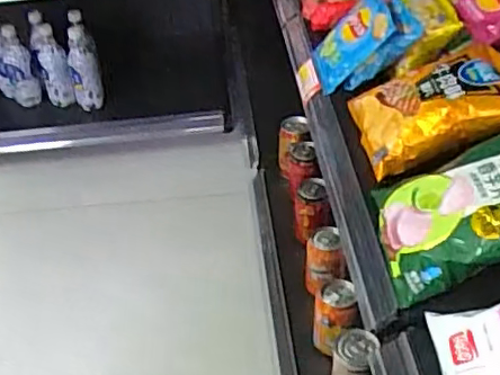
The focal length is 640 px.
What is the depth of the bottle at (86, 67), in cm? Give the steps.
Edges: (73, 9), (93, 111)
Actual size ≈ 24.2 cm
Size in pixels = √((93 - 73)² + (111 - 9)²) = 104 px
Distance = focal length × actual size / size in pixels = 640 × 24.2 / 104 = 148.9 cm
